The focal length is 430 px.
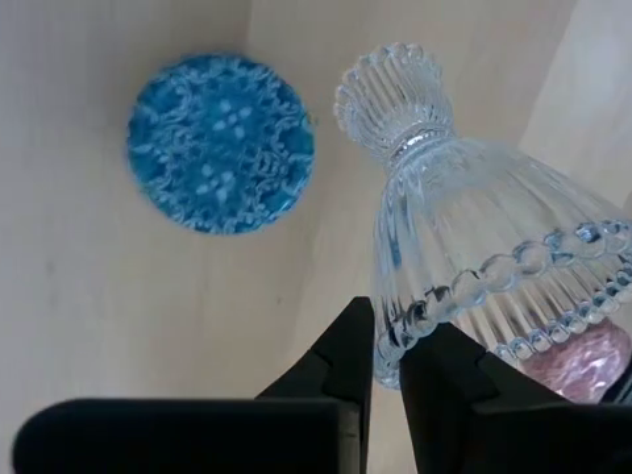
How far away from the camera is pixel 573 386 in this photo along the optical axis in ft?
0.833

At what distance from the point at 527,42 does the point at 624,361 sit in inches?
8.06

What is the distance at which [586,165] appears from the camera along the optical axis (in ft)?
0.765

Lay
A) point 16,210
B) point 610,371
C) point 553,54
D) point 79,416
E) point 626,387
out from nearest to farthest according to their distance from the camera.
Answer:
1. point 79,416
2. point 16,210
3. point 553,54
4. point 610,371
5. point 626,387

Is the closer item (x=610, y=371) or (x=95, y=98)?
(x=95, y=98)

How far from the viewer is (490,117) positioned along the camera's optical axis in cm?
20.7

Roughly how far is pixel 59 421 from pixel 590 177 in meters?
0.276

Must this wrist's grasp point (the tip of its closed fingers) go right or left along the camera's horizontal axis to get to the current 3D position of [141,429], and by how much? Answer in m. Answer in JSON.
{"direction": "left", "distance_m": 0.031}

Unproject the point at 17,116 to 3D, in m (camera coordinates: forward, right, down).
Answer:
(0.164, -0.110, -0.045)

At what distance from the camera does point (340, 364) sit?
0.068 meters

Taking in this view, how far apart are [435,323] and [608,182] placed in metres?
0.224

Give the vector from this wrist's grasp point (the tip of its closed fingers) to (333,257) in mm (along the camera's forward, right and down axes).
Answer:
(113, -7, -10)

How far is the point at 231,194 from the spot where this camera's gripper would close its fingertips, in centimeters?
7.4

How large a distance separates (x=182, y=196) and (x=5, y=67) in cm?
7.9

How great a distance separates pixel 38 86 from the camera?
161mm

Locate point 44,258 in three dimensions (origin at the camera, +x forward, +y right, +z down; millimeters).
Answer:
(188, -116, 9)

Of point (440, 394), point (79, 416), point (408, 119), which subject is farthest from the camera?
point (408, 119)

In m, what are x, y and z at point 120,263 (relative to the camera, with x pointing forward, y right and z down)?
(0.197, -0.088, 0.012)

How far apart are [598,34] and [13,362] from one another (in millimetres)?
322

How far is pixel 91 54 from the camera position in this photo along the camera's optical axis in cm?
16.0

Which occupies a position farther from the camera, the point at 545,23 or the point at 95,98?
the point at 545,23

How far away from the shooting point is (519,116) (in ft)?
0.689

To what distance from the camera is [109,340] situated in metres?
0.212

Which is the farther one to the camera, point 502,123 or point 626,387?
point 626,387

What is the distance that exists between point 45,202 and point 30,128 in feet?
0.097

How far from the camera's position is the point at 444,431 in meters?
0.065

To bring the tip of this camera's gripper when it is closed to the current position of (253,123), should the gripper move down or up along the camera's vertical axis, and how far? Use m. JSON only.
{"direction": "up", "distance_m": 0.059}
